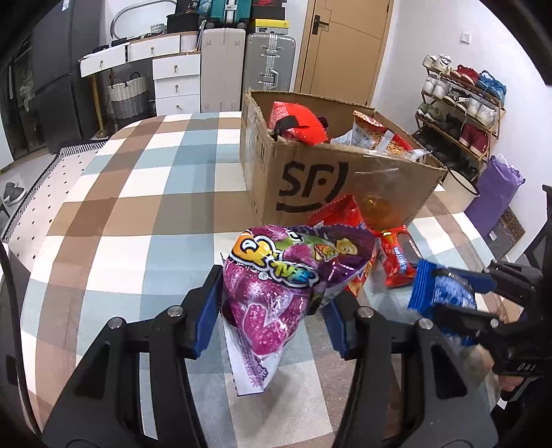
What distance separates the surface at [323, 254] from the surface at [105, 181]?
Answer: About 317 millimetres
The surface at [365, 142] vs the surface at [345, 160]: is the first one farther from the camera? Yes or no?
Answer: Yes
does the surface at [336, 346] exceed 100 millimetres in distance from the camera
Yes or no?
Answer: No
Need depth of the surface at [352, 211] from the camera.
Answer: About 143 millimetres
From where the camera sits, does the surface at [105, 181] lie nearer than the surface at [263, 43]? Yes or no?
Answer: Yes
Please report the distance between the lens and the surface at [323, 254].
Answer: About 93 millimetres
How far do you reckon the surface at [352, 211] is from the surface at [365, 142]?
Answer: About 121 millimetres
